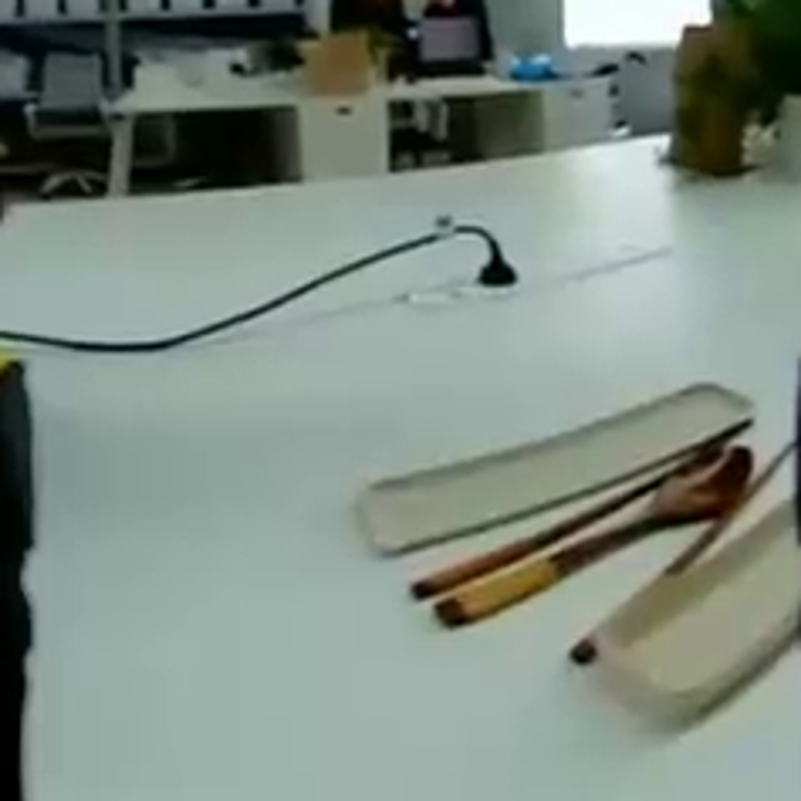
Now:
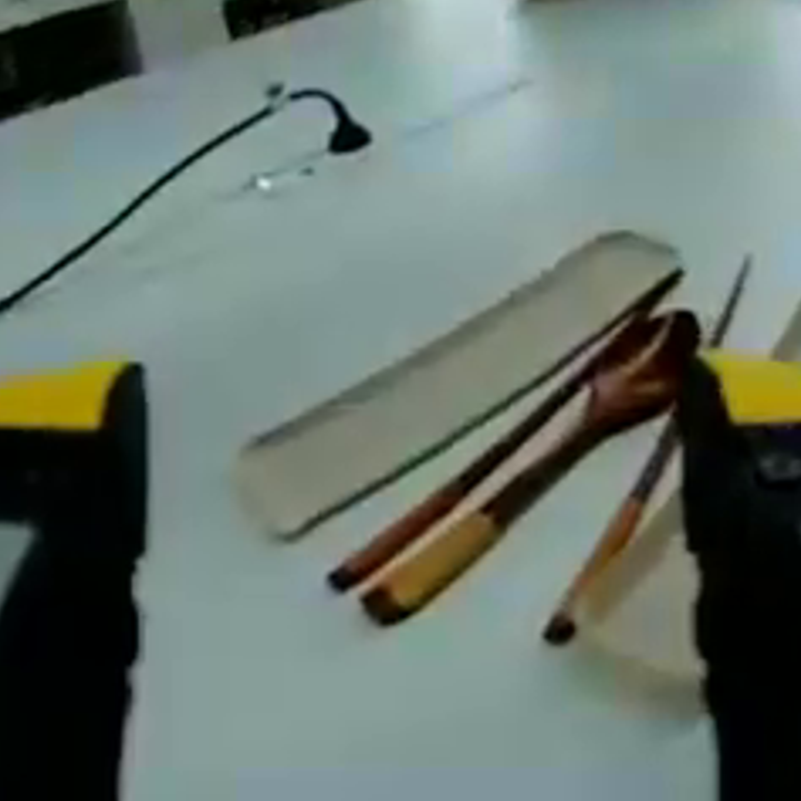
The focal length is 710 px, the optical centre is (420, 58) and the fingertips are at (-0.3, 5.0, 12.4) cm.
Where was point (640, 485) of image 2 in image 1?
[677, 563]
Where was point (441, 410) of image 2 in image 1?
[533, 488]
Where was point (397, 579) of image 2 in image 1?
[469, 596]
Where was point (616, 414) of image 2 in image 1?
[672, 513]
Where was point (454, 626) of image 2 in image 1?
[505, 638]
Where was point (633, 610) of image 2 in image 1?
[657, 640]
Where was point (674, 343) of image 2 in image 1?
[731, 467]
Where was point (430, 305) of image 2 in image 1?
[540, 415]
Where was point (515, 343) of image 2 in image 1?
[604, 451]
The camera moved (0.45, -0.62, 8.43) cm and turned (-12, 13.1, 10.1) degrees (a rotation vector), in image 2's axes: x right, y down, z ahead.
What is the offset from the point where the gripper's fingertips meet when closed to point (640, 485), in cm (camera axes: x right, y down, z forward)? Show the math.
Match in image 1: (677, 563)
Lens distortion: too large to triangulate
Depth by eye ≈ 21.3 cm
Right of the camera ≈ 7.9 cm
Down from the camera ≈ 15.4 cm
From the fingertips = (right, down, depth) − fingertips = (7.9, 15.4, 21.3) − (-0.3, 5.0, 12.4) = (8.2, 10.4, 8.9) cm
If I closed now, would that point be between the fingertips? no
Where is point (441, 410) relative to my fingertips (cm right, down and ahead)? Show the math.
Match in image 1: (533, 488)
Lens distortion: too large to triangulate
Depth by eye ≈ 27.9 cm
Right of the camera ≈ 0.9 cm
Down from the camera ≈ 15.2 cm
From the fingertips = (right, down, depth) − fingertips = (0.9, 15.2, 27.9) − (-0.3, 5.0, 12.4) = (1.2, 10.2, 15.5) cm
If I closed now, would that point be between the fingertips? no
